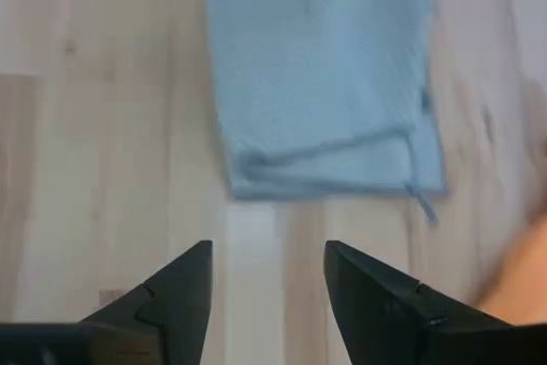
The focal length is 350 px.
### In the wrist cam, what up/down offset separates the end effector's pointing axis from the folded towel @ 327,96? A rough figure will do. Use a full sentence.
On the wrist cam picture, the folded towel @ 327,96 is away from where the fingers aim, vertically, by 29 millimeters up.

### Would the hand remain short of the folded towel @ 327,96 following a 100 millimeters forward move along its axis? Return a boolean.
True

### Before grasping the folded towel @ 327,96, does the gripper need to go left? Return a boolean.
False

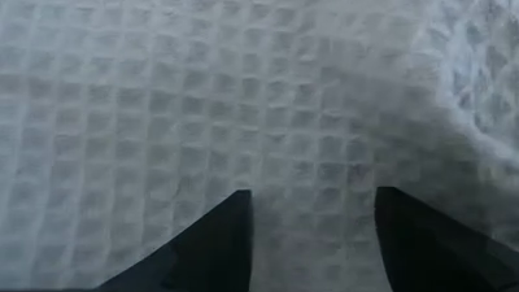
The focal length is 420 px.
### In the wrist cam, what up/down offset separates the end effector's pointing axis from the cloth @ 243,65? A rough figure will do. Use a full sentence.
On the wrist cam picture, the cloth @ 243,65 is away from where the fingers aim, vertically, by 34 millimeters up.

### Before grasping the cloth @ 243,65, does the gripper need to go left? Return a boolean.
True

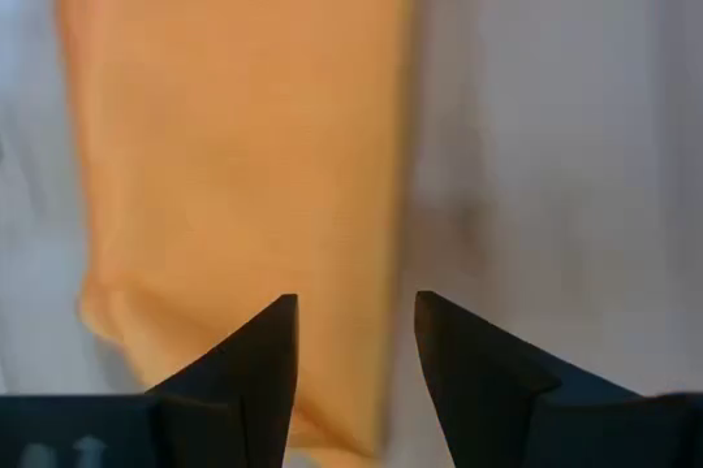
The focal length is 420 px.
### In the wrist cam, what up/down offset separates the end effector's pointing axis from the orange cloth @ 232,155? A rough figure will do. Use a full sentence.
On the wrist cam picture, the orange cloth @ 232,155 is away from where the fingers aim, vertically, by 29 millimeters up.

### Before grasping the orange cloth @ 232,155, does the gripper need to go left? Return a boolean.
True

